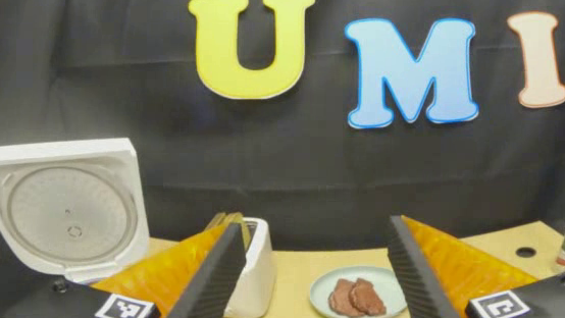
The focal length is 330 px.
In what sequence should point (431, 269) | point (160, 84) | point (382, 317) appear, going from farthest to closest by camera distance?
1. point (160, 84)
2. point (382, 317)
3. point (431, 269)

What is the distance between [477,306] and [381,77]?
80.0cm

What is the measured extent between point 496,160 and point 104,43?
127.8cm

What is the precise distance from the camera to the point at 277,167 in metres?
0.910

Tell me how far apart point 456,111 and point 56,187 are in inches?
35.61

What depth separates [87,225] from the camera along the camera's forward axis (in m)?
0.457

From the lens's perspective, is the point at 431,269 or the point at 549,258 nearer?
the point at 431,269

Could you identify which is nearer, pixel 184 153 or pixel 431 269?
pixel 431 269

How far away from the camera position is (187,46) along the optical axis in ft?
2.810

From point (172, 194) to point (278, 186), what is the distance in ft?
1.103

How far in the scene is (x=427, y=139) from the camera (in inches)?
32.25

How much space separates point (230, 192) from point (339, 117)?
1.301 feet

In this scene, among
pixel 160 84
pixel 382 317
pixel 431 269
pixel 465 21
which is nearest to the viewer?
pixel 431 269

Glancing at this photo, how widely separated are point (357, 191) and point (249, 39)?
566 millimetres

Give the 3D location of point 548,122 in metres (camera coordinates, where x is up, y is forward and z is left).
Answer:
(0.068, 0.738, -0.790)

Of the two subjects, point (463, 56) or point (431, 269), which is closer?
point (431, 269)

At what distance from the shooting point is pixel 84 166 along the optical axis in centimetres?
40.8

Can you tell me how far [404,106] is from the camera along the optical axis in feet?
2.632

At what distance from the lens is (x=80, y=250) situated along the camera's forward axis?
46.2cm

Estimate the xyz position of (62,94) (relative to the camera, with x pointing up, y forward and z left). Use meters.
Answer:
(0.203, 0.951, 0.788)

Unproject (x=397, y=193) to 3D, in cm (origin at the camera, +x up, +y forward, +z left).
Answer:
(-12.0, 87.5, -31.5)

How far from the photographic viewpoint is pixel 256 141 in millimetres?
899

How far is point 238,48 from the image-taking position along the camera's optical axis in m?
0.845
